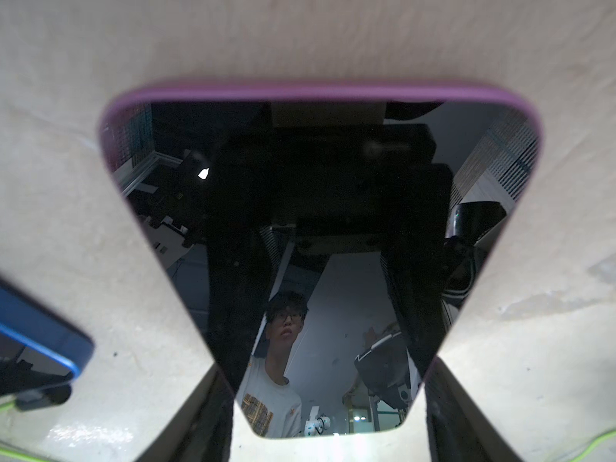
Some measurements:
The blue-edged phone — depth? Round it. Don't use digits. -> seven centimetres
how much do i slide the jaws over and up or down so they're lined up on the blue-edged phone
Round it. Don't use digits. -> left eight centimetres and up three centimetres
